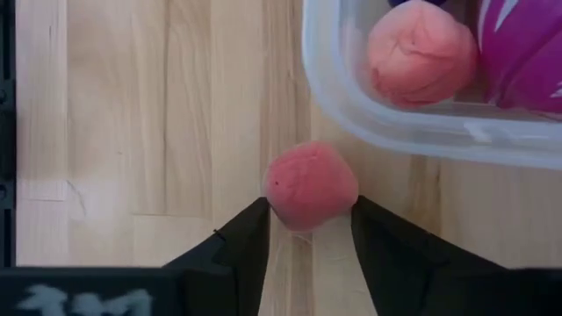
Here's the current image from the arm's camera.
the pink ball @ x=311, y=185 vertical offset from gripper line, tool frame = up by 0.015 m
